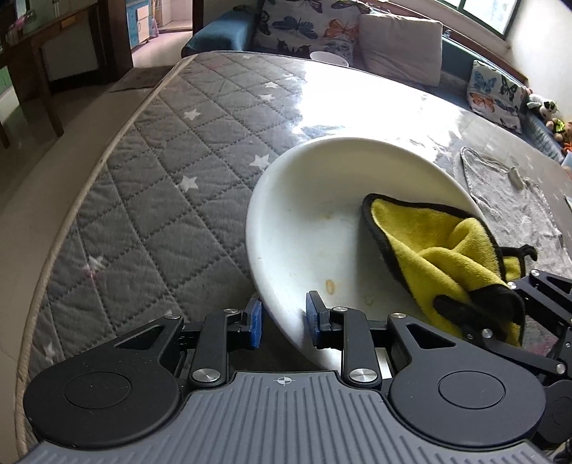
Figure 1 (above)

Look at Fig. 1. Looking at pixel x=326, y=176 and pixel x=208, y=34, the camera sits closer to pixel x=326, y=176.
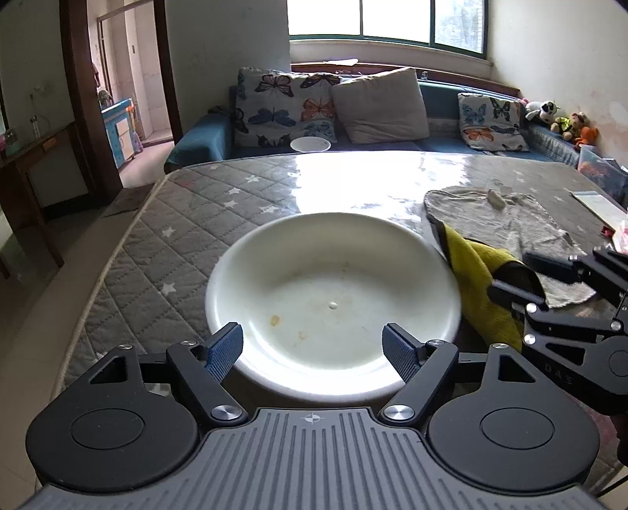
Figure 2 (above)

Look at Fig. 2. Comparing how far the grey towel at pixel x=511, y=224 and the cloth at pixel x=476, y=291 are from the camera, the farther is the grey towel.
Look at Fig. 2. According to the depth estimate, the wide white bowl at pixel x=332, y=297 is 11.3 inches from the camera.
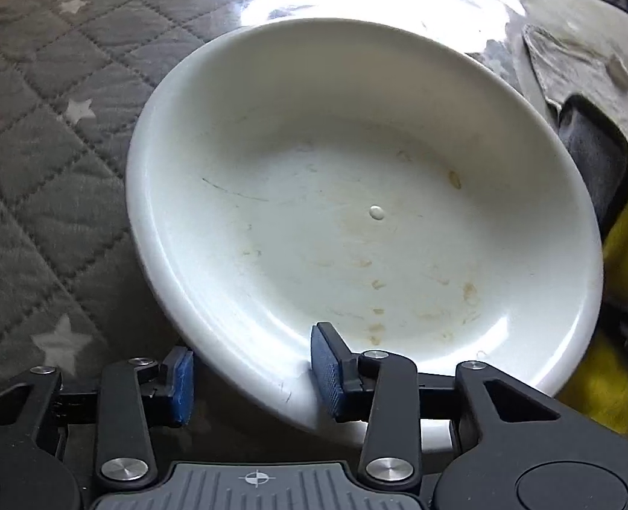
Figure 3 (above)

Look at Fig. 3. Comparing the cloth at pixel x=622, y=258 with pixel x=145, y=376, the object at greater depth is the cloth at pixel x=622, y=258.
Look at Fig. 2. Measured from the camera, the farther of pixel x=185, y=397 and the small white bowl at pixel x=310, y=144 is the small white bowl at pixel x=310, y=144.
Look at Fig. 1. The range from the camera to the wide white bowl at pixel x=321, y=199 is 8.3 inches.
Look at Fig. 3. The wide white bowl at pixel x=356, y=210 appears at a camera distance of 7.8 inches.
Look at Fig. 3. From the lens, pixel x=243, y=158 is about 7.6 inches away.
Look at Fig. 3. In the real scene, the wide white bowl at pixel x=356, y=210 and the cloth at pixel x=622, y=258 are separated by 5.3 inches, point to point.
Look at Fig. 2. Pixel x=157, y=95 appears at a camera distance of 119.9 inches.
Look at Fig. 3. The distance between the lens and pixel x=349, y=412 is 4.1 inches.
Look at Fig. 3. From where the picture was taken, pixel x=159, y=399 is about 3.6 inches away.
